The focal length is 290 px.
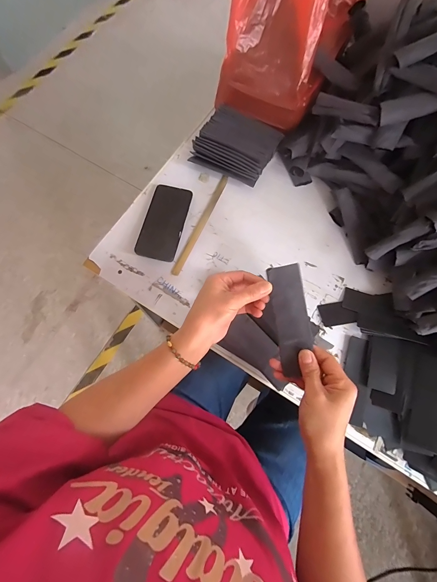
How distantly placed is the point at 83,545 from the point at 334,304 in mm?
499

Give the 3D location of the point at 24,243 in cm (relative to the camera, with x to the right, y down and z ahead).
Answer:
(-98.6, -24.1, 144.7)

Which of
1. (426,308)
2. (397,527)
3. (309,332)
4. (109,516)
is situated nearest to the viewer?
(109,516)

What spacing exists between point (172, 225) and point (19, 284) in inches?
46.45

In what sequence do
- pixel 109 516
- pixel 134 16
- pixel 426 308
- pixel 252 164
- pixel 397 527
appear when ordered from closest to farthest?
pixel 109 516
pixel 426 308
pixel 252 164
pixel 397 527
pixel 134 16

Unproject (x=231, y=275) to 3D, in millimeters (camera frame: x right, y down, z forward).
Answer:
(18, -21, 400)

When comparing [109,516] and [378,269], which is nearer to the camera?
[109,516]

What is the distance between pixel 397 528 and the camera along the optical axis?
1114mm

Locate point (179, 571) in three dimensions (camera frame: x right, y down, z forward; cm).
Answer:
(-2.9, 20.7, 20.9)

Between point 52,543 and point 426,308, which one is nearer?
point 52,543

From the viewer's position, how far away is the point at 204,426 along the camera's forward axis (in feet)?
1.496

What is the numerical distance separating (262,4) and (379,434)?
2.513 ft

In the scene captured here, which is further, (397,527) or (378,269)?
(397,527)

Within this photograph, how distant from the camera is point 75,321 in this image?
1309 millimetres

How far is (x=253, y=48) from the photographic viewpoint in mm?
536

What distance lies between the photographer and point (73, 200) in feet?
4.913

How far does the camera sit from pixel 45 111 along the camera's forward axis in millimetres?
1807

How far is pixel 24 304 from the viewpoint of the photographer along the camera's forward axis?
1.330 m

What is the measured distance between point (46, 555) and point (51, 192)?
1.679 m

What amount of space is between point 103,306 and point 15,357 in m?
0.420

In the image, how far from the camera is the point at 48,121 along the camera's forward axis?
1834mm

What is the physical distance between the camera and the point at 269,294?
393 millimetres

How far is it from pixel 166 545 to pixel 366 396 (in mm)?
405
